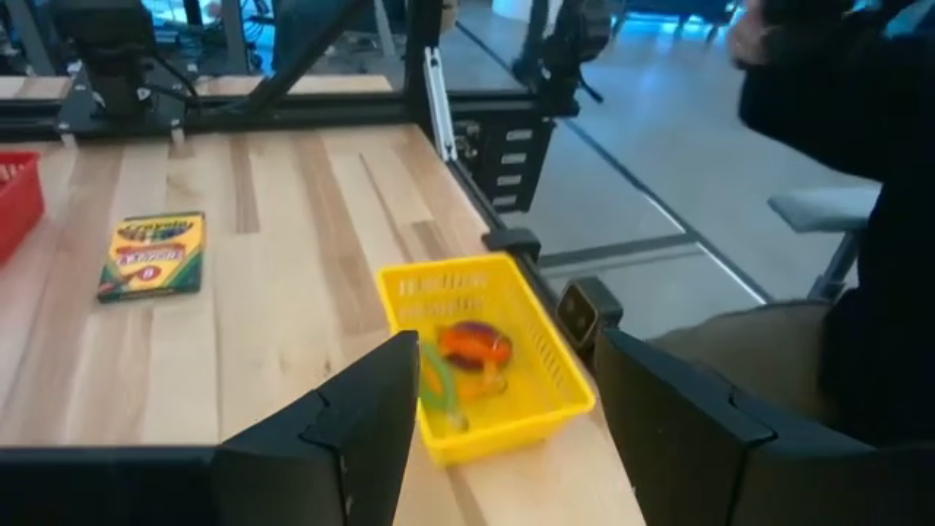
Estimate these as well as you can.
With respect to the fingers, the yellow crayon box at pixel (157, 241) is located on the left.
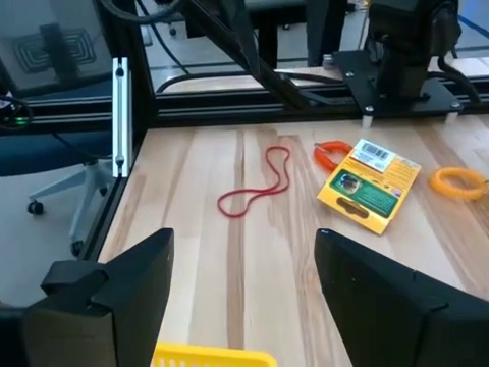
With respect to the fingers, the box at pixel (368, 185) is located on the right.
